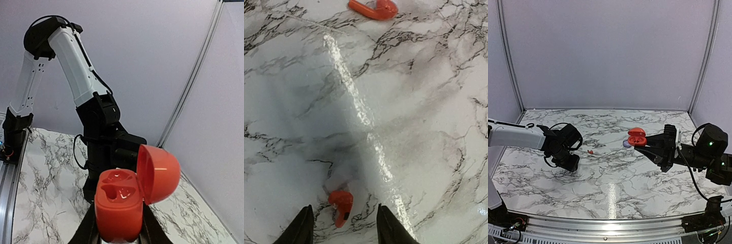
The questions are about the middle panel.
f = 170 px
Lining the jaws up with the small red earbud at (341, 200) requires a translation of 0.2 centimetres to the left and 0.1 centimetres up.
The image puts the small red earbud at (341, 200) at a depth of 10.2 centimetres.
